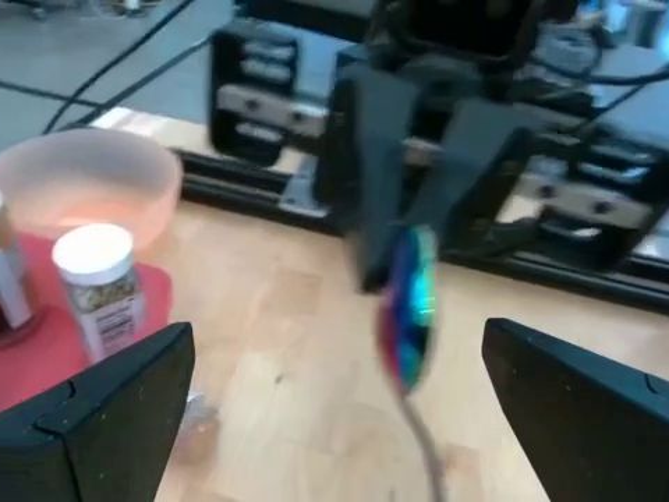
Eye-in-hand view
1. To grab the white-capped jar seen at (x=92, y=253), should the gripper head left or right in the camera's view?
Left.
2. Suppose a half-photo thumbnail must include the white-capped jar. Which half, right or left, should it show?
Left.
